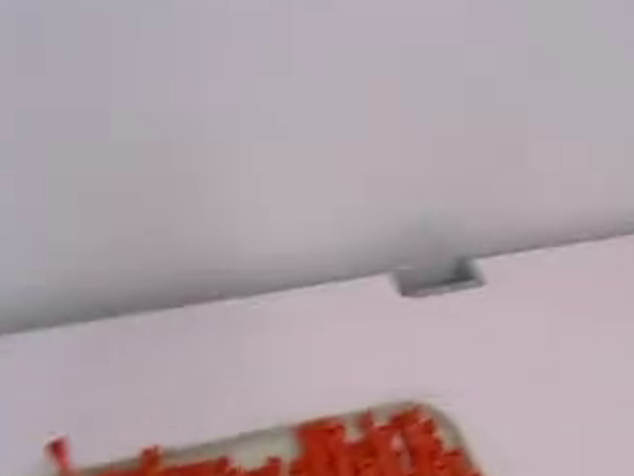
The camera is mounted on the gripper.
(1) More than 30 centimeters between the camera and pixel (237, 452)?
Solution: yes
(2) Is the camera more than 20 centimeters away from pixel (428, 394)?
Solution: yes
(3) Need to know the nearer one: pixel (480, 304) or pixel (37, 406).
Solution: pixel (37, 406)
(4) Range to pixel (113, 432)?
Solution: 45.8 centimeters
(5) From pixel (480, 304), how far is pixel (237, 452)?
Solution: 21.0 centimeters
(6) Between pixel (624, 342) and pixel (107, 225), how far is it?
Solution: 35.2 centimeters
